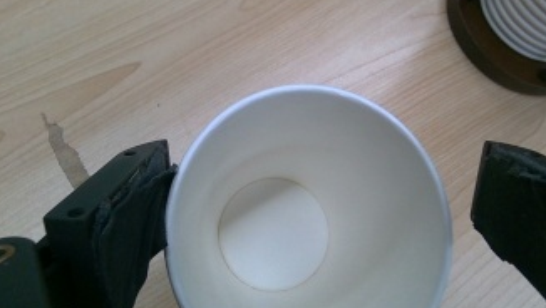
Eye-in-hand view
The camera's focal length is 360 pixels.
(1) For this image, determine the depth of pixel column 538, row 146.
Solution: 20.6 centimetres
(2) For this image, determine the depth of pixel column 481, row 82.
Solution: 21.2 centimetres
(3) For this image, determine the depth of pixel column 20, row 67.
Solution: 18.5 centimetres
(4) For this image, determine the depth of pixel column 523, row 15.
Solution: 18.7 centimetres
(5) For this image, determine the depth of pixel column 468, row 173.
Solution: 19.7 centimetres
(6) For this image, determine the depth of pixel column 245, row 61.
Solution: 19.9 centimetres
